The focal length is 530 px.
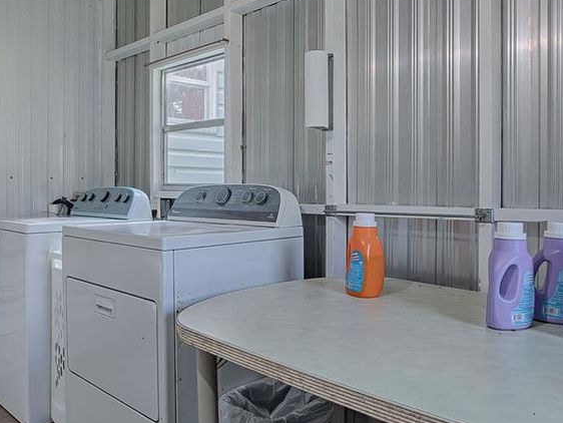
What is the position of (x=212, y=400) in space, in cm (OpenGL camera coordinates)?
(-19, -51, -144)

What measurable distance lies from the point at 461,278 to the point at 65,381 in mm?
1764

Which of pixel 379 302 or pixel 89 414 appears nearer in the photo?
pixel 379 302

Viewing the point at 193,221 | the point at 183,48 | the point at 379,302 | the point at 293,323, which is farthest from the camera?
the point at 183,48

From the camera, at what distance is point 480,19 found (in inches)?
74.1

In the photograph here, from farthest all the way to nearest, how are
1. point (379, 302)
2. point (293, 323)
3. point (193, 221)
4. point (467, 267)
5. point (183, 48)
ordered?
1. point (183, 48)
2. point (193, 221)
3. point (467, 267)
4. point (379, 302)
5. point (293, 323)

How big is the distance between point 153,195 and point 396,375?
261 centimetres

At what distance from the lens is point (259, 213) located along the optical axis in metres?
2.20

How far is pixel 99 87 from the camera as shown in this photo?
12.2 ft

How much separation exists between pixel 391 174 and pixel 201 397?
122 cm

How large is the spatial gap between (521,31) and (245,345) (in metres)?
1.45

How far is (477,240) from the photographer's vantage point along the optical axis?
6.47ft

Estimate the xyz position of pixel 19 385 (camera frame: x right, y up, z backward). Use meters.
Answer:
(-1.31, -0.87, -2.59)

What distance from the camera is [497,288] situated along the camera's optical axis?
4.36ft

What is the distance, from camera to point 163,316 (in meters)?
1.75

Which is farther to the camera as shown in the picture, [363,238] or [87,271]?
[87,271]

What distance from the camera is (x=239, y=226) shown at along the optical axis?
2215 mm

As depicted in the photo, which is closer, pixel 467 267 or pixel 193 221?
pixel 467 267

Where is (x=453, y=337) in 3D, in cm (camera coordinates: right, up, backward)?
(41, -30, -128)

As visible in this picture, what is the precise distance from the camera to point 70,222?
2.74m

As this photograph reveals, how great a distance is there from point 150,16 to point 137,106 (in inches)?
23.6

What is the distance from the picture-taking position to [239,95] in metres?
2.78

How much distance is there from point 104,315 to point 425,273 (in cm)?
127
